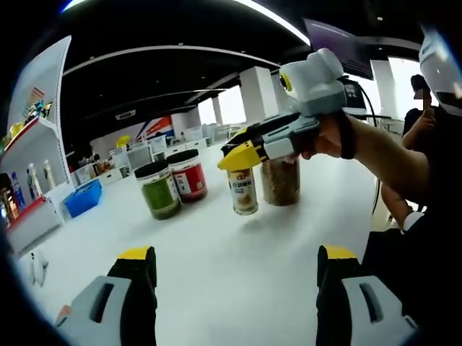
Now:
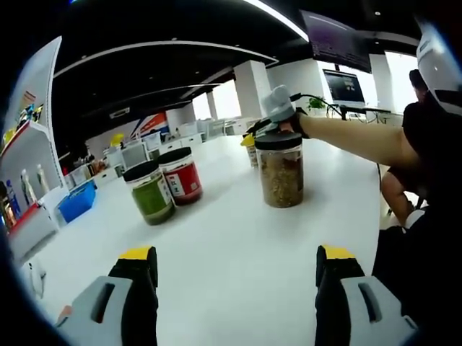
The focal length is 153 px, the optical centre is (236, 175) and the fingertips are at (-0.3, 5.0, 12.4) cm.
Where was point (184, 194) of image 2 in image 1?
[190, 192]
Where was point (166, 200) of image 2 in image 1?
[173, 197]
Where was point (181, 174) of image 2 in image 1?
[188, 174]
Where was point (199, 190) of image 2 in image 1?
[204, 189]
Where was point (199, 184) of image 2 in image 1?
[204, 183]
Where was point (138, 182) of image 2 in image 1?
[147, 179]
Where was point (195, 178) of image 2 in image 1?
[201, 178]
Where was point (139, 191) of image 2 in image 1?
[149, 187]
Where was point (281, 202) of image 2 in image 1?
[279, 201]
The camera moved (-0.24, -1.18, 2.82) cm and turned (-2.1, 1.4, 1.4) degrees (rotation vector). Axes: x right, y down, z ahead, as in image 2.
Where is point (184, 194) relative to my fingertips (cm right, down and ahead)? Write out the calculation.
In image 1: (190, 192)
Lens distortion: small
Without the rotation = (190, 192) rotated by (2.1, -1.4, -1.4) degrees = (186, 188)
Parallax in y = 188 - 194 = -6 px, too small to triangulate
Depth ~ 33.1 cm
Right of the camera ~ -11.8 cm
Down from the camera ~ 4.2 cm
Offset = (right, down, depth) - fingertips = (-11.8, 4.2, 33.1) - (-0.3, 5.0, 12.4) = (-11.5, -0.8, 20.7) cm
Between the fingers? no
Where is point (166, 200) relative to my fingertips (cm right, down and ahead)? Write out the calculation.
In image 1: (173, 197)
Lens distortion: small
Without the rotation = (173, 197) rotated by (2.1, -1.4, -1.4) degrees = (169, 193)
Parallax in y = 193 - 200 = -7 px, too small to triangulate
Depth ~ 29.3 cm
Right of the camera ~ -14.6 cm
Down from the camera ~ 5.2 cm
Offset = (right, down, depth) - fingertips = (-14.6, 5.2, 29.3) - (-0.3, 5.0, 12.4) = (-14.3, 0.2, 16.9) cm
Between the fingers? no
